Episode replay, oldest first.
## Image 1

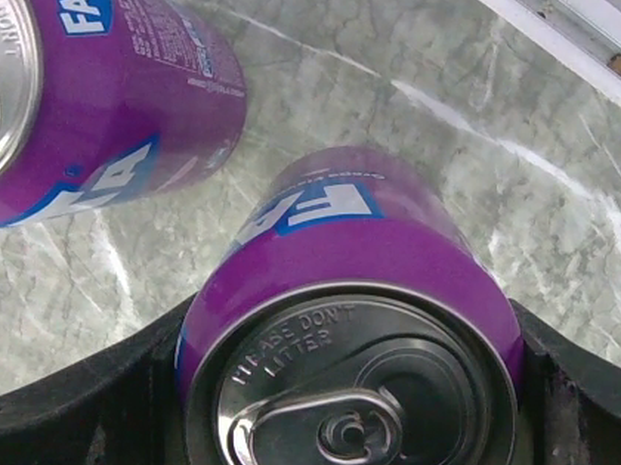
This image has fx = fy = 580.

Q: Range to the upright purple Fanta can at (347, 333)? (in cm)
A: 9.2
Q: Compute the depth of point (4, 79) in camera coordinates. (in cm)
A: 10.8
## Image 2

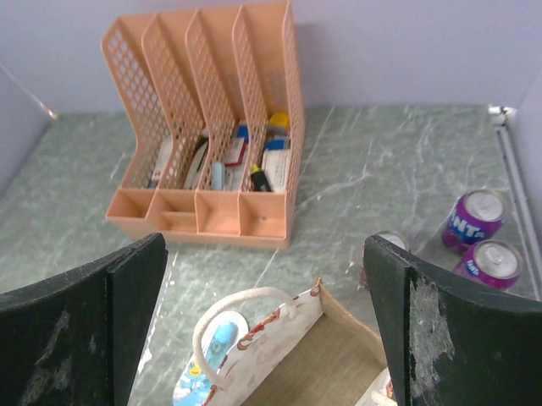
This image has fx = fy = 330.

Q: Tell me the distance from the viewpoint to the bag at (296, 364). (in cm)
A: 49.5
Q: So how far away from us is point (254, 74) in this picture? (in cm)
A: 62.8
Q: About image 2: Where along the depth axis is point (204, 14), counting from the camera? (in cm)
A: 56.9
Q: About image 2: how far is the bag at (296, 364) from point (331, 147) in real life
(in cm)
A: 42.6
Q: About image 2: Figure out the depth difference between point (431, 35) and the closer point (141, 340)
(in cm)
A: 47.2
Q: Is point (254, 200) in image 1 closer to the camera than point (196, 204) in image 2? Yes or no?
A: yes
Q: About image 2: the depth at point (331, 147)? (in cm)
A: 71.0
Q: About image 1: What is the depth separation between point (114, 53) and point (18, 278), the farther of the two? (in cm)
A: 12.2
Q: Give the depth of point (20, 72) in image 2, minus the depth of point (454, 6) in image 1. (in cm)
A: 63.9
